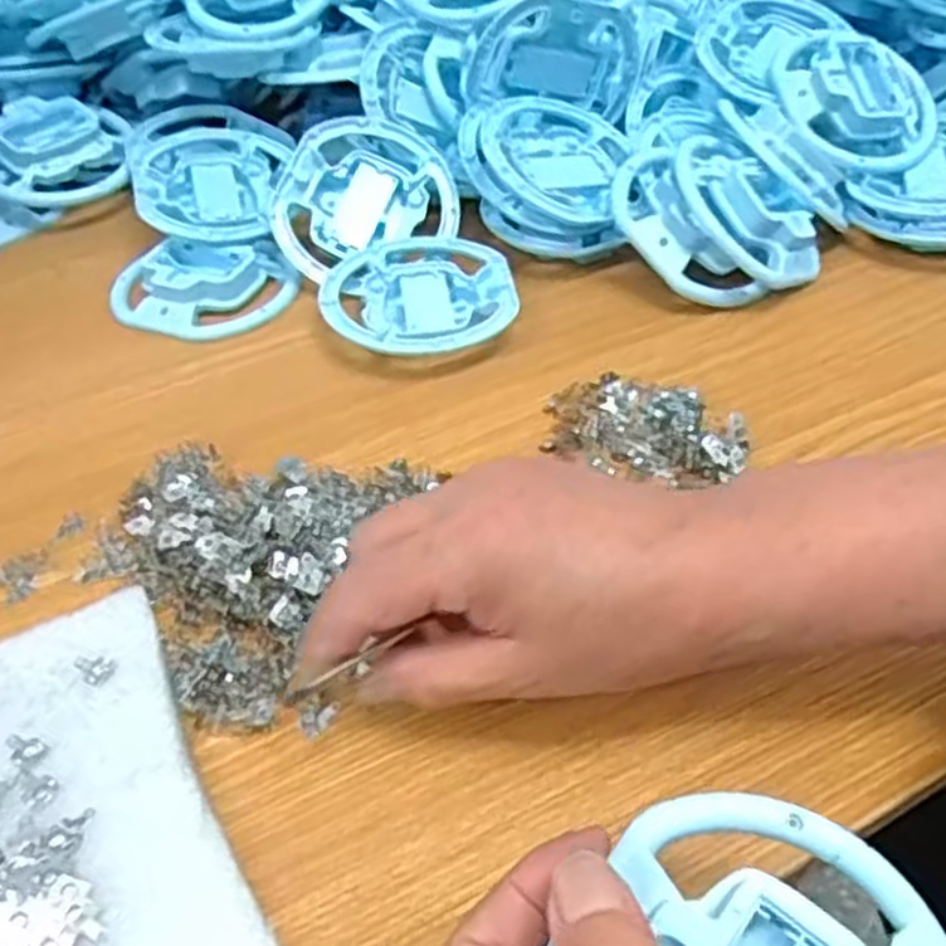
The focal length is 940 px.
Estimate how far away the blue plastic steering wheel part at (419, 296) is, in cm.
49.5
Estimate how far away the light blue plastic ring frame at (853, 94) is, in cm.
55.3
